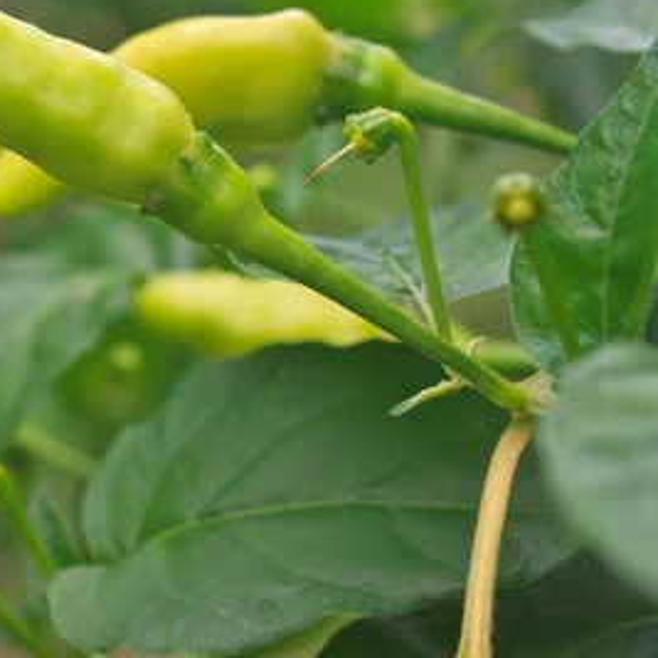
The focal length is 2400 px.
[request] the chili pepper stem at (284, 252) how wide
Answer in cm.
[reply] Roughly 0.3 cm.
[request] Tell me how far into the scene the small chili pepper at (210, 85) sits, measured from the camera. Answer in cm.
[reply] Roughly 23.4 cm from the viewpoint.
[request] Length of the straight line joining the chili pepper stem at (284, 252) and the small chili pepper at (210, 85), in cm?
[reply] Roughly 3.3 cm in a straight line.
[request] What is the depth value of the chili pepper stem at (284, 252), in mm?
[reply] Roughly 205 mm from the viewpoint.
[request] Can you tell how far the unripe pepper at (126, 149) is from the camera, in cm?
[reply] Somewhere near 20.7 cm.
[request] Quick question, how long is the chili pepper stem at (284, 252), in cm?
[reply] Around 3.7 cm, longest side.
